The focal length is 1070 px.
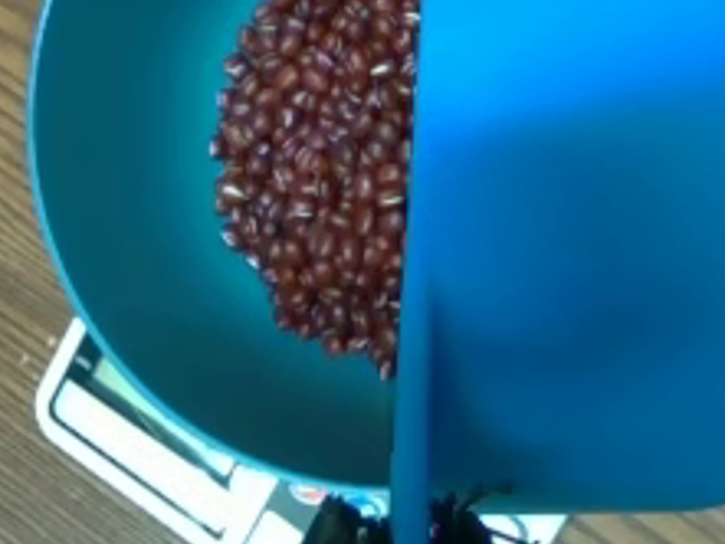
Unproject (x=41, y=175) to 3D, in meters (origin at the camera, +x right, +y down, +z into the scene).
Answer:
(-0.071, -0.022, 0.241)

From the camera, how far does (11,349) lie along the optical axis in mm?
354

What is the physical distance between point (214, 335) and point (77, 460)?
0.107m

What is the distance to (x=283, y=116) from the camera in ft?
0.901

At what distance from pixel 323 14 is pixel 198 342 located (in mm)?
90

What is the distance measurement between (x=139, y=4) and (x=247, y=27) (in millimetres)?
33

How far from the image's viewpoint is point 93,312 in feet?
0.784

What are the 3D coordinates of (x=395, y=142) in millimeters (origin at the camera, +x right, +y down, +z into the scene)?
(8, -32, 263)

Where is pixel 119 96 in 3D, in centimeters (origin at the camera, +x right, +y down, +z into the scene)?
(-6.0, -4.4, 26.7)

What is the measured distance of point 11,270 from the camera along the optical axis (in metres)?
0.355

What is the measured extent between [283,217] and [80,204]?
5.2 cm

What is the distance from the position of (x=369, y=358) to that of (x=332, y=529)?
0.192m

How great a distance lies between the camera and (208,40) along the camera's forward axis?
286mm

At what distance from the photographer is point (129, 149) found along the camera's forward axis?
26.9 cm

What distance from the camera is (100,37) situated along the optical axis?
256 mm

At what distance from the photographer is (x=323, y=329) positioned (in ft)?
0.909

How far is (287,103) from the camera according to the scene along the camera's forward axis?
27.4cm
